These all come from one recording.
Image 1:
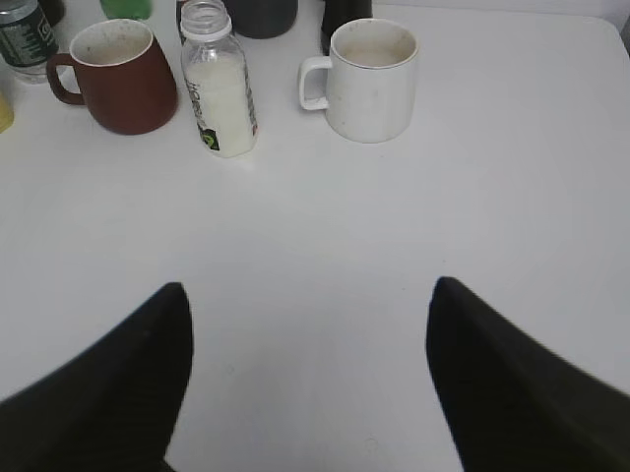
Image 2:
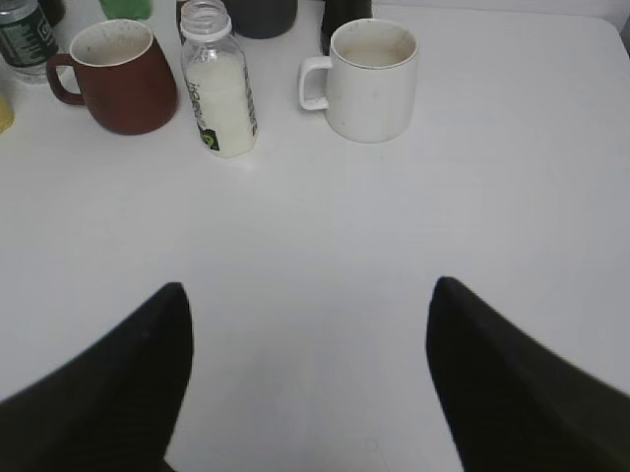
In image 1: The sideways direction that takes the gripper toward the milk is left.
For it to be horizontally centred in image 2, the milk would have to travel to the right.
